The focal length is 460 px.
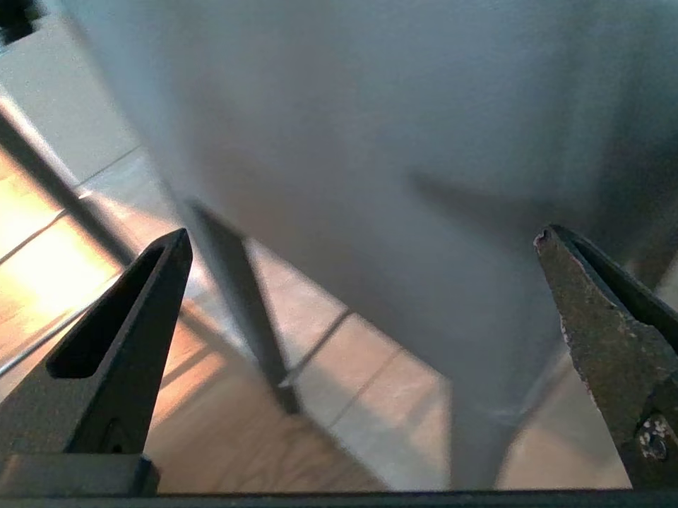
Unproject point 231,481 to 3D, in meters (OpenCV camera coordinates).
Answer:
(-0.177, 0.376, 0.744)

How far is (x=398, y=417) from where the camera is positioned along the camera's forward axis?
0.767m

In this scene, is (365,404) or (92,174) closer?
(365,404)

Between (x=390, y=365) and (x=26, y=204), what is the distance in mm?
1193

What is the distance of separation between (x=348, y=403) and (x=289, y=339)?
18.8cm

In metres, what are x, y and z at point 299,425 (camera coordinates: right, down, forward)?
(-0.068, 0.297, 0.787)

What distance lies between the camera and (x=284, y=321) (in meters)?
0.945

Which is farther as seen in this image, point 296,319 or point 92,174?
point 92,174

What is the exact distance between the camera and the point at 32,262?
119.2 cm

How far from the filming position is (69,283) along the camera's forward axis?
111.8cm

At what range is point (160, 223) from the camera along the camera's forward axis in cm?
119.2

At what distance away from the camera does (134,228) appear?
1190 millimetres

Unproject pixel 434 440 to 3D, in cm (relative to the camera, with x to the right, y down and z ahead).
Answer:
(15.5, 30.3, 73.6)

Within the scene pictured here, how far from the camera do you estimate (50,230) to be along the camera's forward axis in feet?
4.098

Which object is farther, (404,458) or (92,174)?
(92,174)

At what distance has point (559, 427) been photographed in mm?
721

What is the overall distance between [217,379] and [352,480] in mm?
319

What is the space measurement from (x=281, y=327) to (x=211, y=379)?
16.8 centimetres

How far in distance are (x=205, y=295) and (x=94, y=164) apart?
0.697 m

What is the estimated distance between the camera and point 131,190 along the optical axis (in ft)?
4.240

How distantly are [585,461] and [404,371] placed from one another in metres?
0.306
